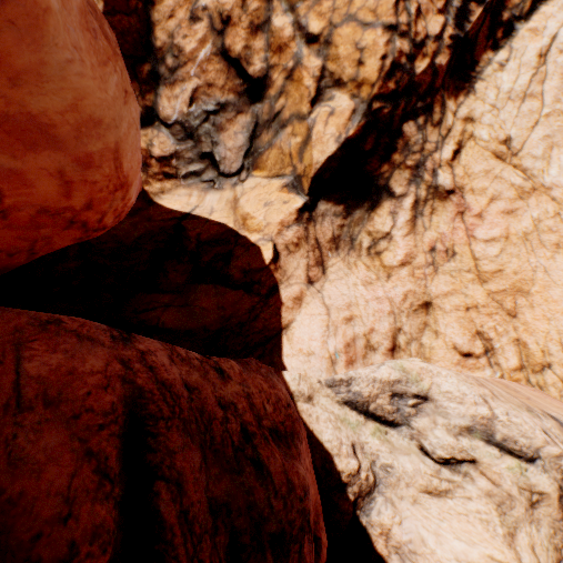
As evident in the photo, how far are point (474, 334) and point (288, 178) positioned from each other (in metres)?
8.58

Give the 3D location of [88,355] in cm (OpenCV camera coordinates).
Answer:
(-281, 108, 490)

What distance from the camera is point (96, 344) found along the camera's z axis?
530 centimetres

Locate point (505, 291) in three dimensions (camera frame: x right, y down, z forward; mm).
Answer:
(7978, 399, 13452)

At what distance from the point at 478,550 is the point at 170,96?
17383 millimetres

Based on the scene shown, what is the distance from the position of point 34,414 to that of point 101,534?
4.79 ft

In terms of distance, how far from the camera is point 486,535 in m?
7.51

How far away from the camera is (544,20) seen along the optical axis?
48.6 feet

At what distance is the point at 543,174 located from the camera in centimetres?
1493

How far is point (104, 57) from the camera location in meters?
4.54

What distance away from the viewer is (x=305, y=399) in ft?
28.6

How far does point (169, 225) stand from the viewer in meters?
12.3

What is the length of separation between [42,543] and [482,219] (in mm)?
15197

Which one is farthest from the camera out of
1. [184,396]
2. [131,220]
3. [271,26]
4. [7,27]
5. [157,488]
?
[271,26]

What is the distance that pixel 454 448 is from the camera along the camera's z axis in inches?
333

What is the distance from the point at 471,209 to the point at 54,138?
13711 millimetres

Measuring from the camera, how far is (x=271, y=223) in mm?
12272

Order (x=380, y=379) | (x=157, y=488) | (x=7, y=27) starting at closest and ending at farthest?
(x=7, y=27) < (x=157, y=488) < (x=380, y=379)

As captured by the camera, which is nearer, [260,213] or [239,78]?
[260,213]

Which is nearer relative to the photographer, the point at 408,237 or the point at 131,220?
the point at 131,220

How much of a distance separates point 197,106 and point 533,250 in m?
14.1

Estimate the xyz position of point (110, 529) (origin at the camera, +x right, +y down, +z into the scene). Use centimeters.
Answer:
(-168, 243, 325)

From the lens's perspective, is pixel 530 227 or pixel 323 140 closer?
pixel 323 140
